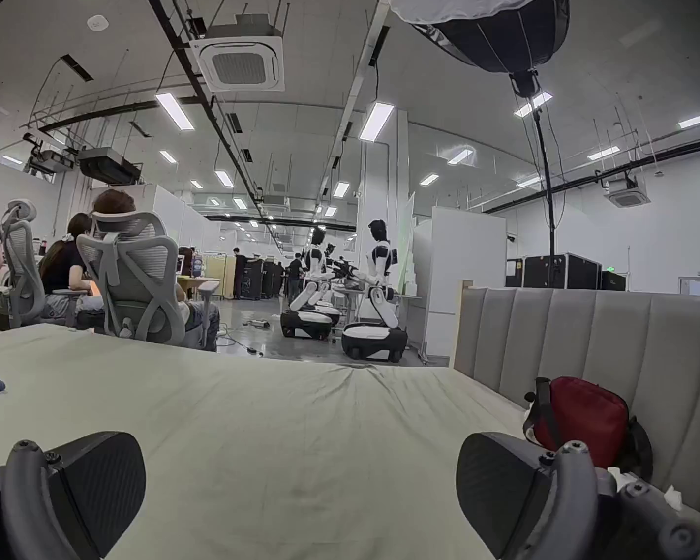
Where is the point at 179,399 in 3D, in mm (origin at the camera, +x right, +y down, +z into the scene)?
(-394, 282, 533)

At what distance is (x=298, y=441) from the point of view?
473 mm

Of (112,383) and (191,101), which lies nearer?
(112,383)

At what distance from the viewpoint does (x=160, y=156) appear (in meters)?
5.810

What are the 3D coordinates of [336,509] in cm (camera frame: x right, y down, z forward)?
(-0.6, 31.5, 30.1)

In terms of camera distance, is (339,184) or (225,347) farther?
(339,184)

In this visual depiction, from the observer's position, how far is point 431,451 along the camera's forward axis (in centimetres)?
47.7

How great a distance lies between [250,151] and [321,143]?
197.3 cm

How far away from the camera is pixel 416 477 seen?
1.293ft

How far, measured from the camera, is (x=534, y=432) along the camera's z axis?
1.632ft

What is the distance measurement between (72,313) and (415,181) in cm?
744.6

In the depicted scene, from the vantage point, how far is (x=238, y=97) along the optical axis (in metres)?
5.261

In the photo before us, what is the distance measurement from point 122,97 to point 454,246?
6538mm

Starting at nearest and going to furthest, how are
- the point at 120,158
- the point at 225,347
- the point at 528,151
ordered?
the point at 225,347 → the point at 120,158 → the point at 528,151

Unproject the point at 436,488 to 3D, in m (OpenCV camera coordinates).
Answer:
(0.155, 0.331, 0.362)

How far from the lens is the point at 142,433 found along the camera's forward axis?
1.183ft

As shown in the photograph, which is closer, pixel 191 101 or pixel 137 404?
pixel 137 404

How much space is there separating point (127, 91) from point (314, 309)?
566.5cm

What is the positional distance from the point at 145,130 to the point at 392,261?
22.922ft

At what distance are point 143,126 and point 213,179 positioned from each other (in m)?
2.518

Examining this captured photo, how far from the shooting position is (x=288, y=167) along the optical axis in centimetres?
736.5

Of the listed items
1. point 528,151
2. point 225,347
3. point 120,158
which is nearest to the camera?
point 225,347

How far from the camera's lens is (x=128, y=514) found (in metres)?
0.051
